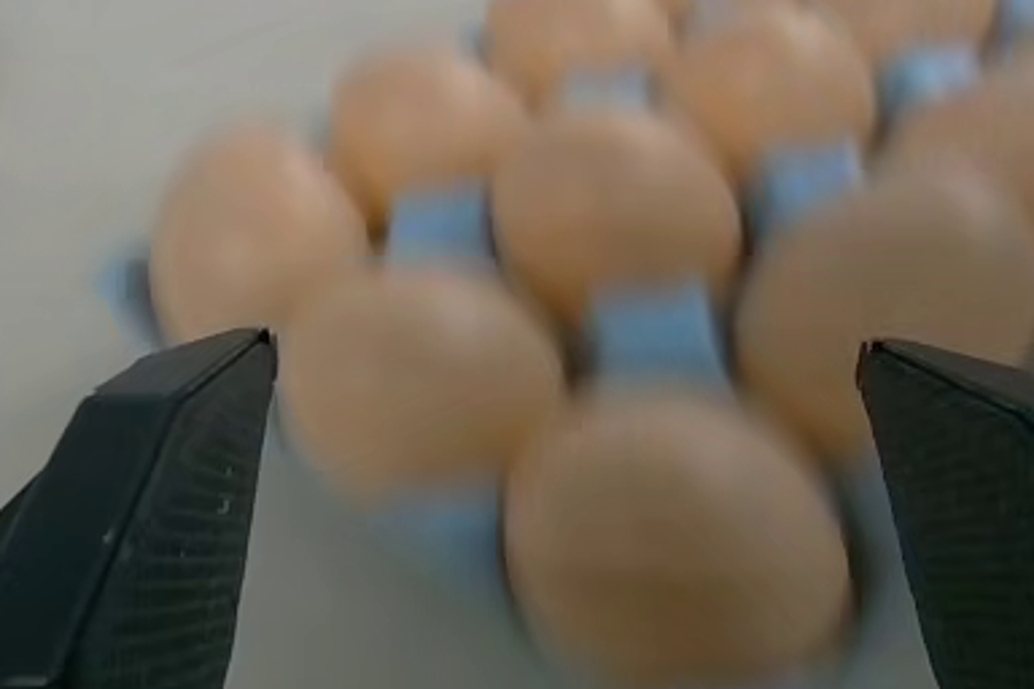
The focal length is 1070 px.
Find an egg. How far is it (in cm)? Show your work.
Location: (677, 555)
Edges: (507, 540), (841, 540)
Size in pixels = 841 − 507 = 334 px
Actual size ≈ 4.0 cm
Distance from the camera = focal length × actual size / size in pixels = 1070 × 4.0 / 334 = 12.8 cm
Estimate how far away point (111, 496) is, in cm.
6.7
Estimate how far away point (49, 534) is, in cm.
6.5
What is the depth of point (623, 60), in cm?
21.5
